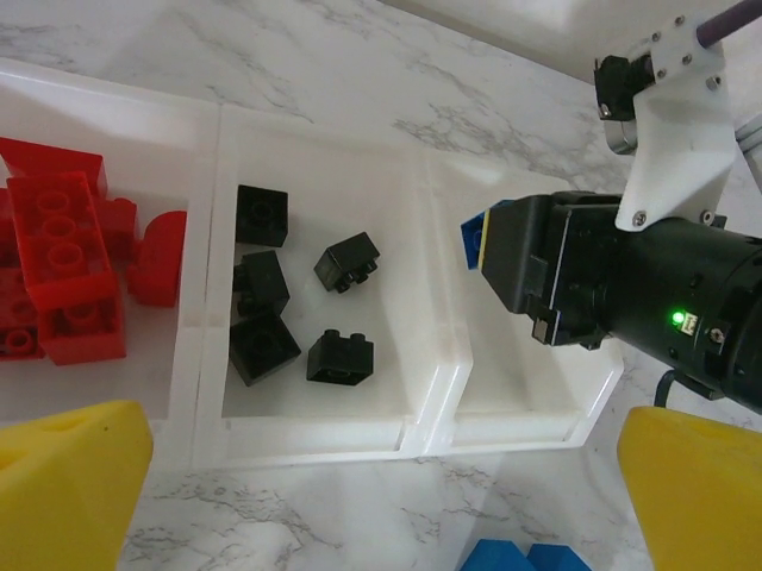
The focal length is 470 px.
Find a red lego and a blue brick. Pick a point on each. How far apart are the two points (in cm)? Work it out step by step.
Red lego: pixel (155, 276), depth ≈ 24.3 cm
Blue brick: pixel (501, 553), depth ≈ 25.6 cm
Difference in the image plane ≈ 24.0 cm
Depth difference = 25.6 − 24.3 = 1.3 cm
Distance = √(difference in the image plane² + depth difference²) = √(24.0² + 1.3²) = 24.0 cm
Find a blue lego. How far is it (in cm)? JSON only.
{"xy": [551, 553], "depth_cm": 27.4}
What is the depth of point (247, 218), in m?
0.29
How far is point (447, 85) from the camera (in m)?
0.47
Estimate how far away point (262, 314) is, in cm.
26.3
